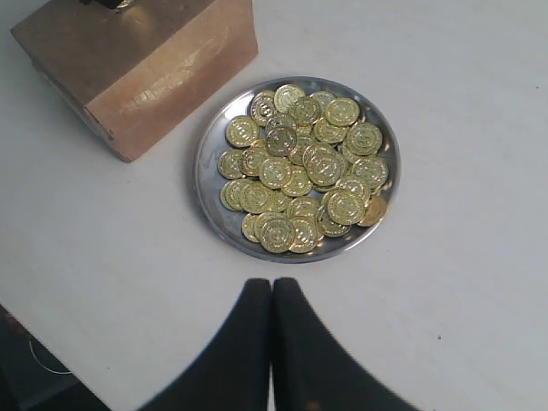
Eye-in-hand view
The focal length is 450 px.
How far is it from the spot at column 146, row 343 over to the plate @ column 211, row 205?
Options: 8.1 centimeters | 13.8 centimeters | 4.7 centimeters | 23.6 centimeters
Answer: 13.8 centimeters
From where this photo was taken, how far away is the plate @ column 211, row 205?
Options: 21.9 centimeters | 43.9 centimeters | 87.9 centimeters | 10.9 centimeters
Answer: 43.9 centimeters
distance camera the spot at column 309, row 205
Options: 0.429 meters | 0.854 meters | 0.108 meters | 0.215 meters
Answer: 0.429 meters
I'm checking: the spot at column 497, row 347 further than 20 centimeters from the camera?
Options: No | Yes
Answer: Yes
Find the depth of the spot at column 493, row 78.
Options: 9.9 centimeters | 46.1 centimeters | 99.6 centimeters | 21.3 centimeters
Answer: 46.1 centimeters
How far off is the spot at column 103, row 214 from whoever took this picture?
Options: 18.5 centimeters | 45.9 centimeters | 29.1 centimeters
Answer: 45.9 centimeters
